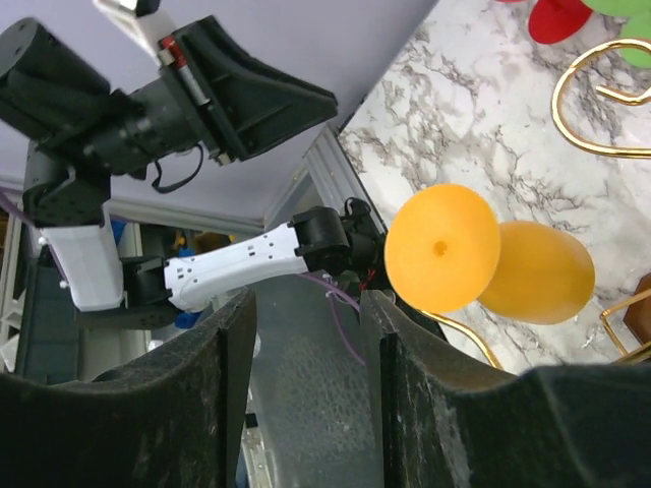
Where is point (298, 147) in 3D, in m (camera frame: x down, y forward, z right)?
(-0.200, 0.820, -0.059)

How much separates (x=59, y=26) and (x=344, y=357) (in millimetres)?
626

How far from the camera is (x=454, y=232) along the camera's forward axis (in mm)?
227

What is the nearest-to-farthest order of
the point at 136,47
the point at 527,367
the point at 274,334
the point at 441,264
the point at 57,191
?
the point at 441,264 → the point at 57,191 → the point at 527,367 → the point at 136,47 → the point at 274,334

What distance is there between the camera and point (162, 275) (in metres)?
0.560

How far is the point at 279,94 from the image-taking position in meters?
0.300

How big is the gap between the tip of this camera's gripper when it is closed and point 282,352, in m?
0.704

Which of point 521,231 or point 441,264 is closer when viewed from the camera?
point 441,264

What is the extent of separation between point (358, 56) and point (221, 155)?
48.4cm

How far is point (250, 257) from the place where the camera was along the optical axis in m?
0.557

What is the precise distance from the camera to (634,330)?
1.215ft

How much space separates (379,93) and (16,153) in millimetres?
598

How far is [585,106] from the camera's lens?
0.435 meters

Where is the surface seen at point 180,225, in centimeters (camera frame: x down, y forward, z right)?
(-4.3, 82.8, -30.4)

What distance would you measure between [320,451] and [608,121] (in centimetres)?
64.0

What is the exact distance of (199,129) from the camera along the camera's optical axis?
29.8cm

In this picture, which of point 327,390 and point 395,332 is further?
point 327,390

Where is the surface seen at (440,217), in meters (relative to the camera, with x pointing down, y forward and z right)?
(-0.017, 0.234, 0.066)

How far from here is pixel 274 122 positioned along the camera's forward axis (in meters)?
0.312

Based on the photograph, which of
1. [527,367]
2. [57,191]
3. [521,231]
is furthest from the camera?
[527,367]

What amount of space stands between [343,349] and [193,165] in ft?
1.440

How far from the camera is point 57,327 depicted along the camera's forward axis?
6.036ft

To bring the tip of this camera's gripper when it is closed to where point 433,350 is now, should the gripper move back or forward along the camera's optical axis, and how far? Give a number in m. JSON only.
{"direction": "back", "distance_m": 0.061}

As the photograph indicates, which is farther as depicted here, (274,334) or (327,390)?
(274,334)

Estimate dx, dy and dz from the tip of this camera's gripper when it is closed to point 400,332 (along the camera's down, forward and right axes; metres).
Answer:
(0.003, -0.051, 0.025)

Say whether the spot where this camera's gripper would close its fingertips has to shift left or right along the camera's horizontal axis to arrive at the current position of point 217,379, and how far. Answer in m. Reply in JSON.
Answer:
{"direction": "left", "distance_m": 0.017}

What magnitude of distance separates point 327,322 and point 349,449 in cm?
21.0
